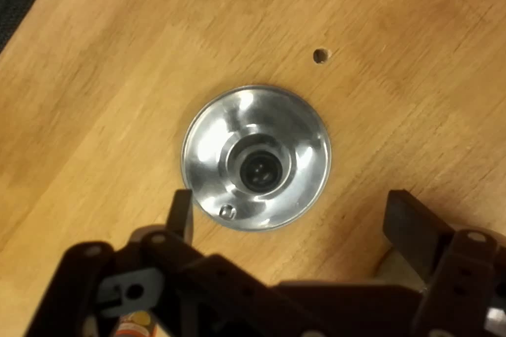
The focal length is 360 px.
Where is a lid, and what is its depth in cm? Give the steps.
Location: (255, 157)
Edges: (182, 158), (330, 158)
Size in pixels = 330 − 182 = 148 px
Physical size ≈ 9.4 cm
Depth = focal length × physical size ÷ size in pixels = 360 × 9.4 ÷ 148 = 22.9 cm
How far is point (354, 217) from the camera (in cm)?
24.8
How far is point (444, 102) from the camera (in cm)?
23.3
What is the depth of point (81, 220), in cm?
24.0
